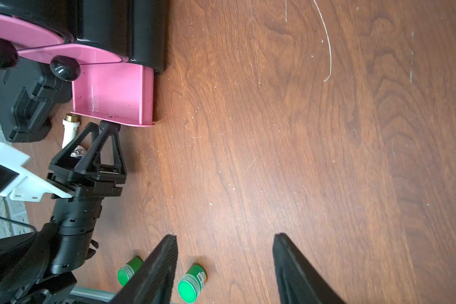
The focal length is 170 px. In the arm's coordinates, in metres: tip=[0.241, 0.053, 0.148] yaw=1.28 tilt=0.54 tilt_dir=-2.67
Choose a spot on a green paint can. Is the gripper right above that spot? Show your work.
Green paint can: pixel (192, 282)
Spot straight below the gripper: (271, 180)
Offset right in the picture ~ -0.105 m
Offset up in the picture ~ -0.147 m
Picture right, in the arm's axes = (cos(yaw), sin(yaw)) = (cos(1.28), sin(1.28)) = (0.287, 0.958)
Picture up, in the arm's axes = (-sin(yaw), cos(yaw)) = (-0.958, 0.287)
Move = offset right * picture right + offset up * picture up = -0.105 * (0.287, 0.958) + (-0.147) * (-0.958, 0.287) = (0.111, -0.143) m
New position = tip + move = (0.241, 0.053) + (0.111, -0.143) = (0.352, -0.090) m
Distance to move = sqrt(0.111**2 + (-0.143)**2) = 0.181 m
Lined up (within 0.02 m)? 0.181 >= 0.02, so no
